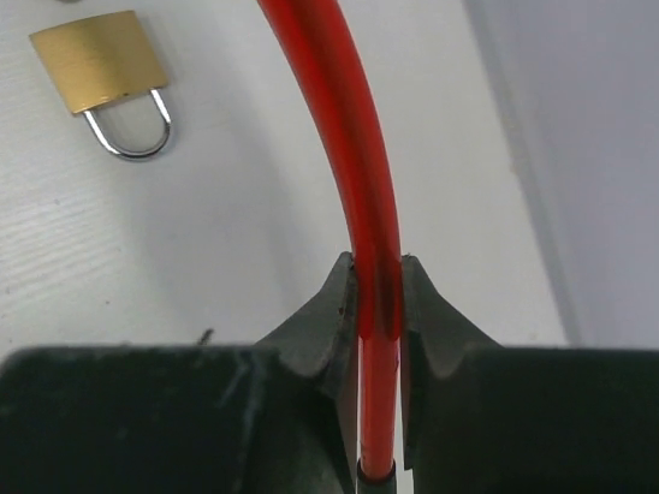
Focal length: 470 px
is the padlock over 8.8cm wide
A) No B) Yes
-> A)
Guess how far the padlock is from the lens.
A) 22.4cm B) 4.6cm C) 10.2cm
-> A)
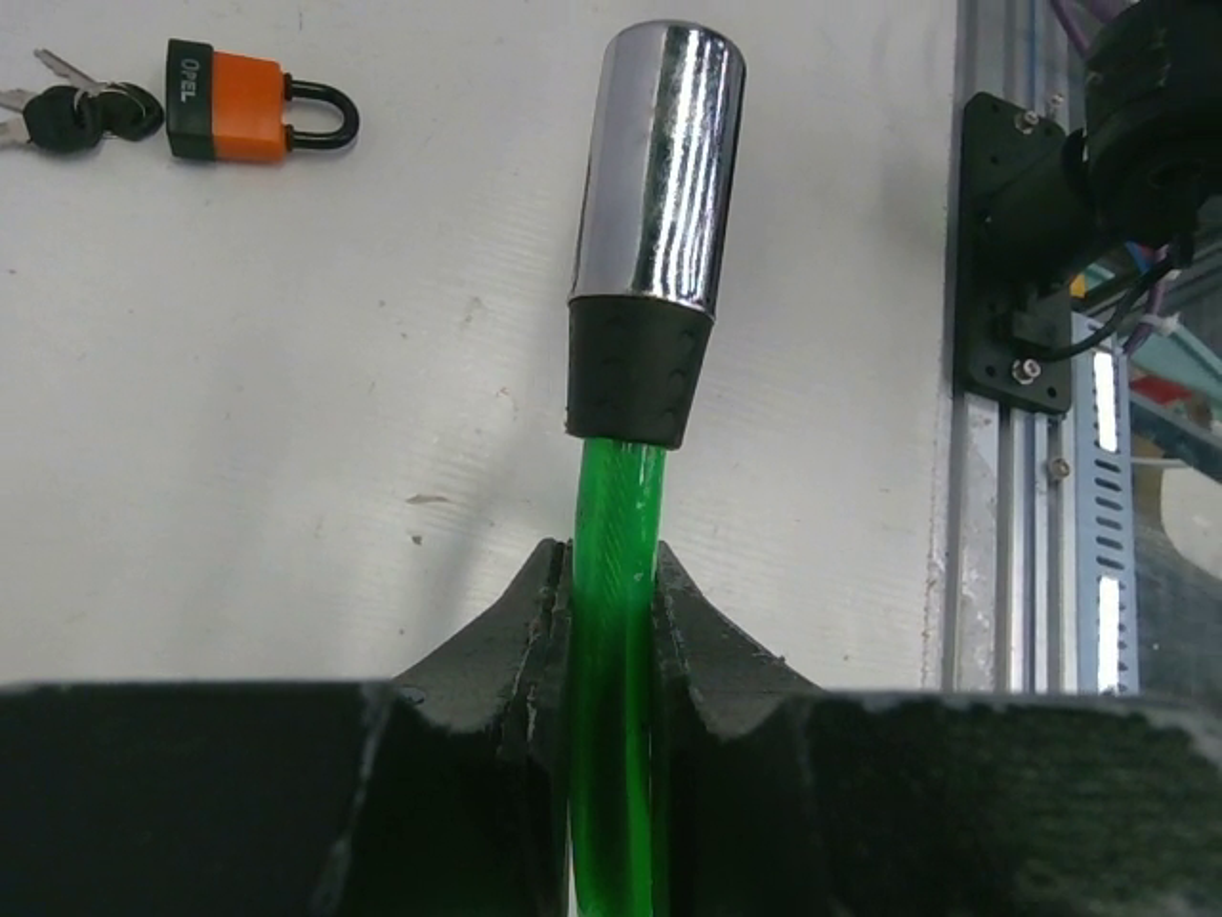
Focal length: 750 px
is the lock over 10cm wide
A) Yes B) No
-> B)
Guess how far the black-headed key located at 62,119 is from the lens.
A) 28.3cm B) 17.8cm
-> A)
